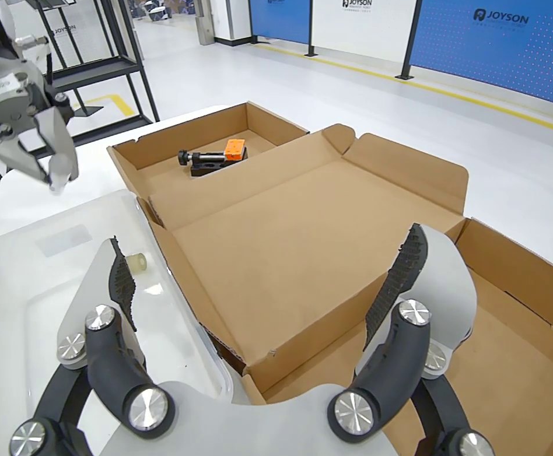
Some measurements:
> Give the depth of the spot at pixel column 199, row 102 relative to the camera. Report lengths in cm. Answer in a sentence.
The camera is 269 centimetres from the spot at pixel column 199, row 102.
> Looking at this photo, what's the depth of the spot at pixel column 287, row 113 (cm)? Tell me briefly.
Roughly 241 centimetres.
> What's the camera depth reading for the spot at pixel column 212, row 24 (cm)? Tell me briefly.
About 442 centimetres from the camera.
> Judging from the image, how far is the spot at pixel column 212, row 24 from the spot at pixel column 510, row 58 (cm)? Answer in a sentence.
They're about 419 centimetres apart.
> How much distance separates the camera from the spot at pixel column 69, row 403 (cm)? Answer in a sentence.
It's about 7 centimetres away.
